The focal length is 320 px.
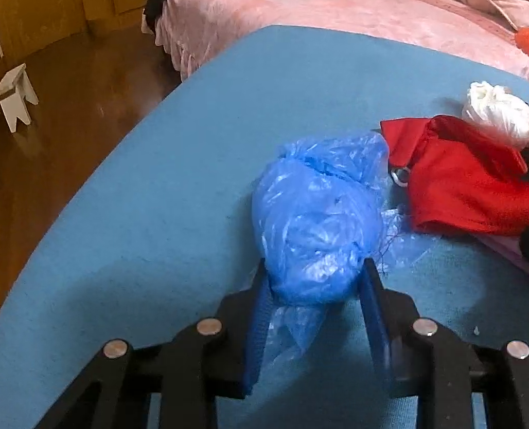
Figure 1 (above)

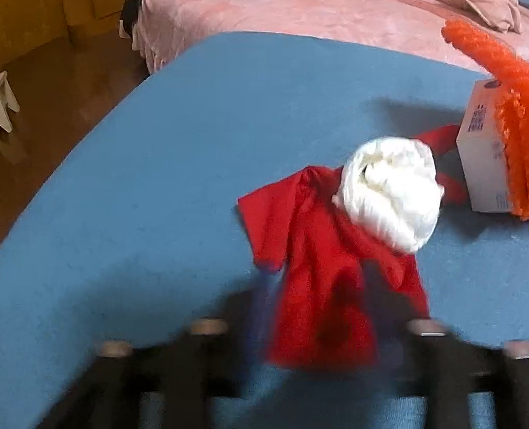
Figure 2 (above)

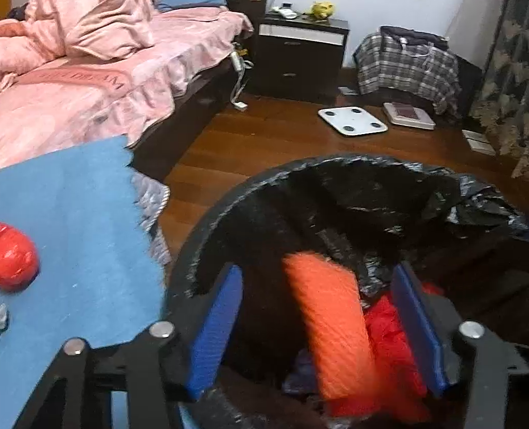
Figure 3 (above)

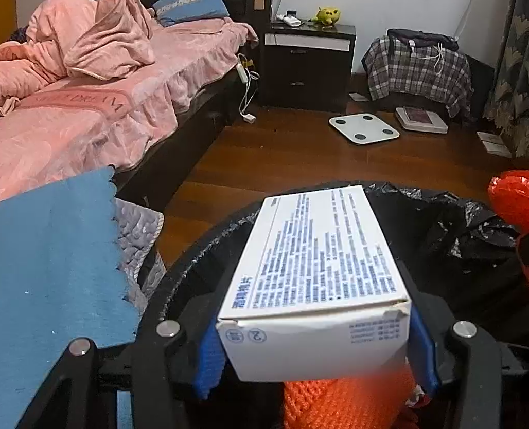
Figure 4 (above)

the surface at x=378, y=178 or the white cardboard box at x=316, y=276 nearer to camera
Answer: the white cardboard box at x=316, y=276
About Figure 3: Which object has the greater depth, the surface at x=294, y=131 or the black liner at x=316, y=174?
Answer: the surface at x=294, y=131
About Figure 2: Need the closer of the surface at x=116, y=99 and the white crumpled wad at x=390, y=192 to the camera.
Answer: the white crumpled wad at x=390, y=192
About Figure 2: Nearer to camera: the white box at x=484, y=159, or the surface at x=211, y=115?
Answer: the white box at x=484, y=159
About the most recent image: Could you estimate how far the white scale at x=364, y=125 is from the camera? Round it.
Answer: approximately 61 inches
